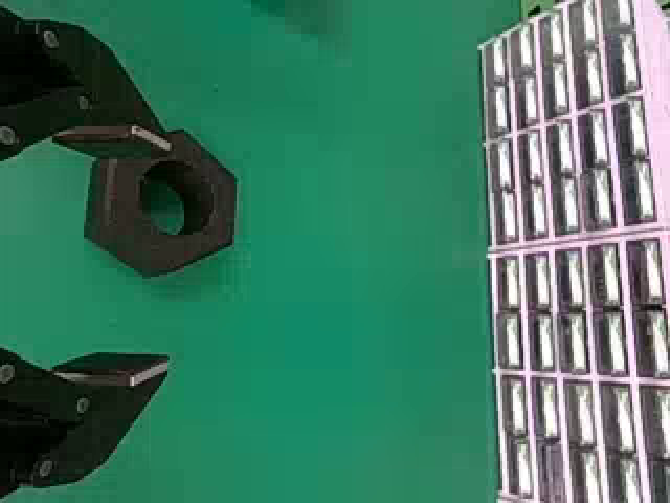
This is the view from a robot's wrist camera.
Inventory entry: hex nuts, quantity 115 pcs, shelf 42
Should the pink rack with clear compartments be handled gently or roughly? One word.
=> Gently
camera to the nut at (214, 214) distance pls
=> About 320 millimeters.
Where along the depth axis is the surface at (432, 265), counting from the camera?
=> About 553 millimeters.
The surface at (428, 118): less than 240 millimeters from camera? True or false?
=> False.
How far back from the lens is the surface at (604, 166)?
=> About 527 millimeters.
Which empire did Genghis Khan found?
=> The Mongol Empire
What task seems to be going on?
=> Picking up a hex nut
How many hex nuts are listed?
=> 115 pcs
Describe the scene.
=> Two black gripper fingers reach in from the left over a green surface, near a dark six-sided piece with a round hole. On the right is a pink grid-like rack with rows of shiny, dark-edged compartments.
